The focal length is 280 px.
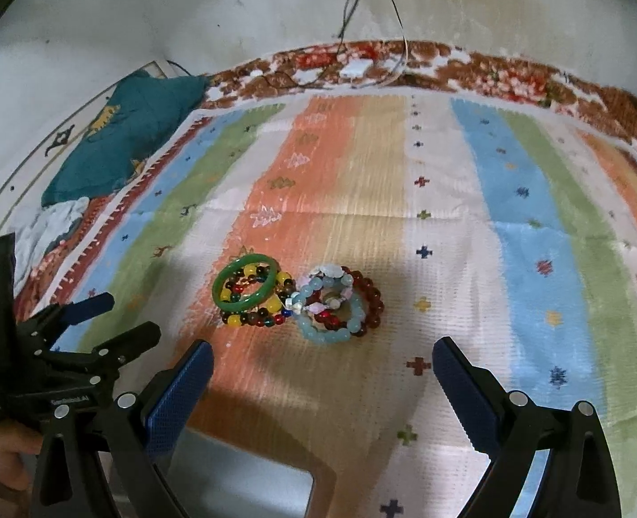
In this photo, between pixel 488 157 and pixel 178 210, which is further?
pixel 178 210

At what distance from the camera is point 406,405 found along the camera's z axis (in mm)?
177

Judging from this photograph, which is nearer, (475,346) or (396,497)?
(396,497)

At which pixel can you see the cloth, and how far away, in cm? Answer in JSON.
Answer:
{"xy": [440, 244], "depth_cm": 26.3}

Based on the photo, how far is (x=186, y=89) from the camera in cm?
72.2

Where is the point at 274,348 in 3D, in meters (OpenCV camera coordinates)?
(-0.039, 0.078, 0.230)

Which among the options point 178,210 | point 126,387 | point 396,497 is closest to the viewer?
point 396,497

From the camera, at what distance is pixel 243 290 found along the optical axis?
27.8 cm

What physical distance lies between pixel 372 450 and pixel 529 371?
0.144 m

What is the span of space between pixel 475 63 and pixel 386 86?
0.329m

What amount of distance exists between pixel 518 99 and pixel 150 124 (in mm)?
995

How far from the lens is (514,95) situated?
484 millimetres

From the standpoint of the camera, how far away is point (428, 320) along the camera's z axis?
0.716ft

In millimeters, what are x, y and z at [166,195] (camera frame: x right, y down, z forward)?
(-279, -119, 441)

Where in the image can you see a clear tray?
[248,503]

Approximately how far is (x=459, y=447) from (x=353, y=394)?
93mm

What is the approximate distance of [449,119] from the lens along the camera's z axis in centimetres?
43.3

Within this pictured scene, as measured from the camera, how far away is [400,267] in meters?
0.257

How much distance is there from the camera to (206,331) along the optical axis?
251mm
